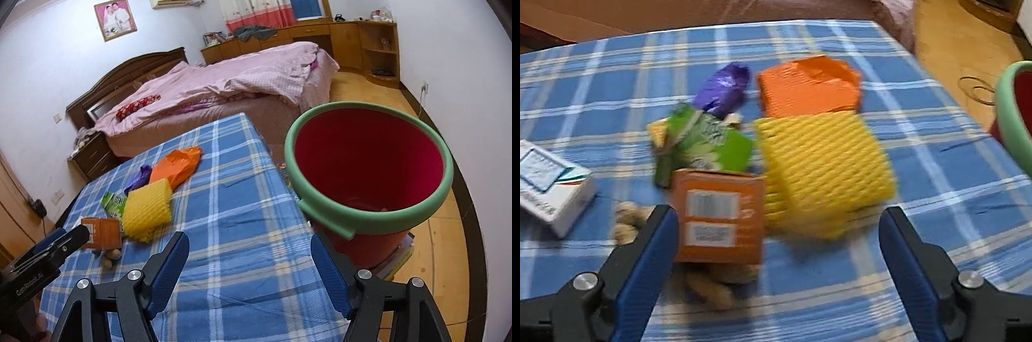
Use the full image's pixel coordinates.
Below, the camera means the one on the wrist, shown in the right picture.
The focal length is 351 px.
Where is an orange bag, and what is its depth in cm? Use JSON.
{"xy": [810, 84], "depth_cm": 31.1}
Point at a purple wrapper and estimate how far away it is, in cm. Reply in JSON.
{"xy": [723, 84], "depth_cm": 29.8}
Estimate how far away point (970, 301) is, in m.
0.064
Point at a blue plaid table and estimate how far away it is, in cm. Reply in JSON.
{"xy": [816, 339], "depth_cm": 16.0}
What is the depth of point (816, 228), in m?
0.204
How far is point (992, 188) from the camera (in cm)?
24.6
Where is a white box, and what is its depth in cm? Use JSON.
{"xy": [541, 186], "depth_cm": 19.6}
